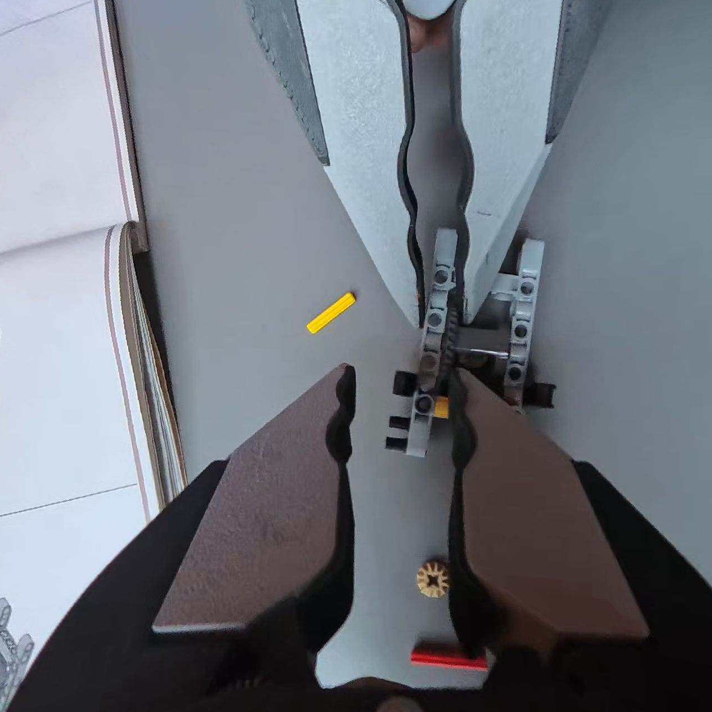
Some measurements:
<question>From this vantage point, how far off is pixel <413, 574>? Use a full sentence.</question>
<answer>The depth of pixel <413, 574> is 6 inches.</answer>
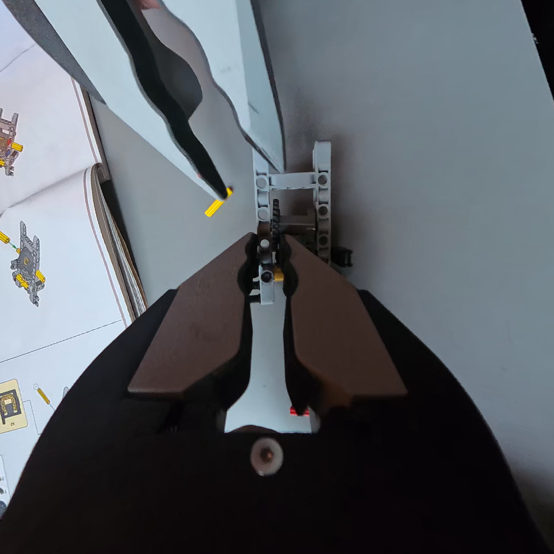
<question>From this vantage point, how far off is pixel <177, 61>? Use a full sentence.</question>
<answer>The depth of pixel <177, 61> is 5 inches.</answer>
